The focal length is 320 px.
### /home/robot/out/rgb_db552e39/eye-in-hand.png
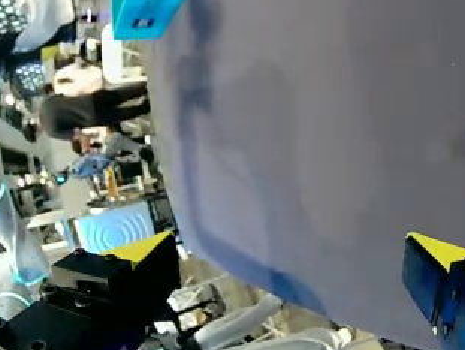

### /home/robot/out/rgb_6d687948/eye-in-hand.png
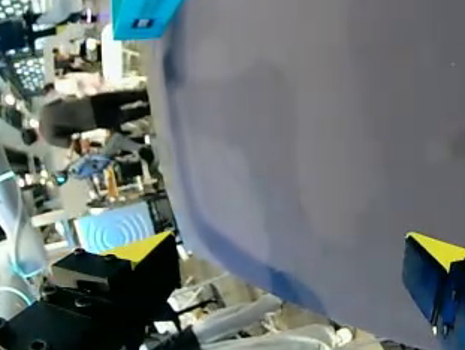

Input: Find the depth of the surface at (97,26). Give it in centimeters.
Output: 602.9 cm or so.
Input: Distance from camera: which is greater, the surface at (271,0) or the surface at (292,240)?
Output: The surface at (292,240) is further.
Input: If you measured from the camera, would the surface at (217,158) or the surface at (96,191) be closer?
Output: The surface at (217,158).
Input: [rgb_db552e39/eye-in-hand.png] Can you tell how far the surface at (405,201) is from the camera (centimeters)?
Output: 27.5 cm, roughly.
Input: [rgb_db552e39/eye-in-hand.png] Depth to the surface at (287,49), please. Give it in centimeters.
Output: Its depth is about 37.1 cm.
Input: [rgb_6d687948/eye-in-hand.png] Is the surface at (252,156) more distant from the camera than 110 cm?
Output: No.
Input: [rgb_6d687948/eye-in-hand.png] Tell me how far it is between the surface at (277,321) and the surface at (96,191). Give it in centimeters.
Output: My estimate is 333.8 cm.
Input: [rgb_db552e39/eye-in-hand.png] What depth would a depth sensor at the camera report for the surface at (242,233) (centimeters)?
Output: I'd estimate 62.4 cm.
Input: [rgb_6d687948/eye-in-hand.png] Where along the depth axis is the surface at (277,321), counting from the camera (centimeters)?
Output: About 237.3 cm from the camera.
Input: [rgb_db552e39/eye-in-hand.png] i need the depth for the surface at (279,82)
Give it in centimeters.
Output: Somewhere near 40.4 cm.
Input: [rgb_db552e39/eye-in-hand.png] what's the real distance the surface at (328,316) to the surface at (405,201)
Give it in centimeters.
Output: That's roughly 26.1 cm.
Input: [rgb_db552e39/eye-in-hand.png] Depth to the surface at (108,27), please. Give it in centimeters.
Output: Around 200.4 cm.
